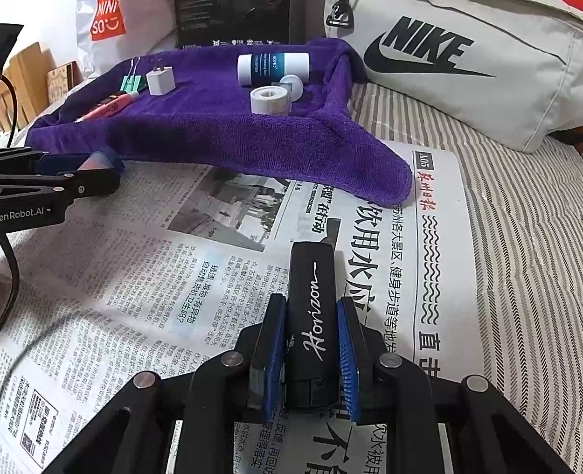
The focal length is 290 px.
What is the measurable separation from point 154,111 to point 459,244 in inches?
11.64

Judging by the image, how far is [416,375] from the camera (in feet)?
0.224

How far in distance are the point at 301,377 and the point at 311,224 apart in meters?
0.086

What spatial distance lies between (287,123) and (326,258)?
85mm

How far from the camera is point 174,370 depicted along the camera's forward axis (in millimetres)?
104

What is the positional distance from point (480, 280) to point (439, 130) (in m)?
0.171

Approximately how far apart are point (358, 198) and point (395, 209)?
2.3 centimetres

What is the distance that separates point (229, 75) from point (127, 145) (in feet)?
0.575

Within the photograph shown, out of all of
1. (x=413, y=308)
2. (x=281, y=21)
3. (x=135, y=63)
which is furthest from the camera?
(x=281, y=21)

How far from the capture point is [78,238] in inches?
6.11

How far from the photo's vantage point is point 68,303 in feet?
0.399

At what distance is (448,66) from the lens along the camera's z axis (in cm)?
21.6

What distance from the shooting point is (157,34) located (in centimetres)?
37.4

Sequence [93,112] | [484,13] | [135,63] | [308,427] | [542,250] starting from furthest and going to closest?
[135,63], [93,112], [484,13], [542,250], [308,427]

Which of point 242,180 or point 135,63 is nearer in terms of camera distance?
point 242,180

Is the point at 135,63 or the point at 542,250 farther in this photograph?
the point at 135,63

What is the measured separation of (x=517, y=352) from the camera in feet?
0.336

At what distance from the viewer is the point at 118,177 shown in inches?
7.21

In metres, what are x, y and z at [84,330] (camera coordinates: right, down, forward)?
(-0.105, 0.047, 0.111)

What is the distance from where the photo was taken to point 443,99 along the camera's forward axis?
244 millimetres

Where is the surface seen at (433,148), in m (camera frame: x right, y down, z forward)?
(0.110, -0.069, 0.196)

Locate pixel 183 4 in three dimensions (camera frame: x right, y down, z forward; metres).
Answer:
(-0.193, -0.390, 0.342)

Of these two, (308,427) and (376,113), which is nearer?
(308,427)
